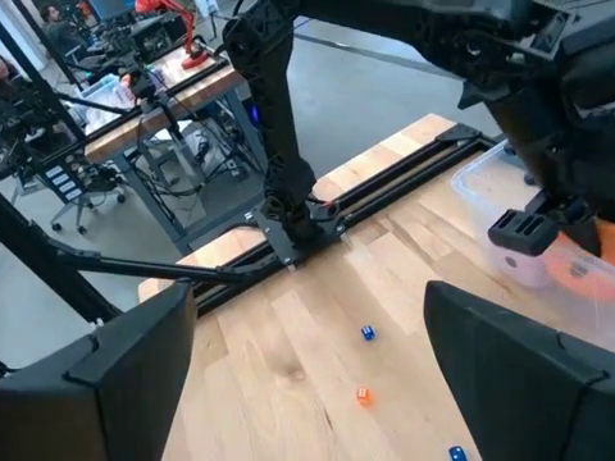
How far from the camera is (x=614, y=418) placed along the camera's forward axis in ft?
0.191

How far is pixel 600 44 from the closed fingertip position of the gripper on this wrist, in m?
0.339

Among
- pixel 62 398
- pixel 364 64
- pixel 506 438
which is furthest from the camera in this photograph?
pixel 364 64

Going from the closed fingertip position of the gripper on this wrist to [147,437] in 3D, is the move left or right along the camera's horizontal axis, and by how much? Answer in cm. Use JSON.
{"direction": "left", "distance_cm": 3.2}

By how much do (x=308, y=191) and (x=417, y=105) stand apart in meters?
2.224

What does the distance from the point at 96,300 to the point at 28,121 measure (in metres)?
1.524

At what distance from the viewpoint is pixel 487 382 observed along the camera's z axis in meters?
0.084

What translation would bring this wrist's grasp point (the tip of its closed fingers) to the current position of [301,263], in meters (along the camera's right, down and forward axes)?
(-0.014, 0.039, 0.623)

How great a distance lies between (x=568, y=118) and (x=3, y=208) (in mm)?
634

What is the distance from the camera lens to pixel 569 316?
50.8cm

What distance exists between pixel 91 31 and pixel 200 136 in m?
1.133

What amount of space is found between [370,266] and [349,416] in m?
0.240

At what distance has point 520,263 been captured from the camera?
1.768 ft

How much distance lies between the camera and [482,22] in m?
0.343

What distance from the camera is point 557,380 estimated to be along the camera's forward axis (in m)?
0.067

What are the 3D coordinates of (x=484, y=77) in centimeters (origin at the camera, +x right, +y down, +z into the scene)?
(14.8, -12.9, 35.9)

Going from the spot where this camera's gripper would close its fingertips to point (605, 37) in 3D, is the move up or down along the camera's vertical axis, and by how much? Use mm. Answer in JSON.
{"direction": "up", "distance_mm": 159}

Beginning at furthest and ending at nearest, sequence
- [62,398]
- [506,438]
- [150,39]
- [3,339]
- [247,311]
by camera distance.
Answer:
1. [150,39]
2. [3,339]
3. [247,311]
4. [506,438]
5. [62,398]

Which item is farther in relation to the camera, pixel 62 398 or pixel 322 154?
pixel 322 154

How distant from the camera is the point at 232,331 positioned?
2.204 feet

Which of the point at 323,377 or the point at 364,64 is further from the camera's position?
the point at 364,64

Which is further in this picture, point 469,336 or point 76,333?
point 76,333

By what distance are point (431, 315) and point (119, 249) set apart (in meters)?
2.751

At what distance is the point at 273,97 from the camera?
52.4cm

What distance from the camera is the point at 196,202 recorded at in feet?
7.908

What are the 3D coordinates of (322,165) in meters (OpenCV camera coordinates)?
(0.083, -0.390, 2.520)

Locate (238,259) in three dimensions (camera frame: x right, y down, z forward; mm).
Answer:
(-128, 53, 766)
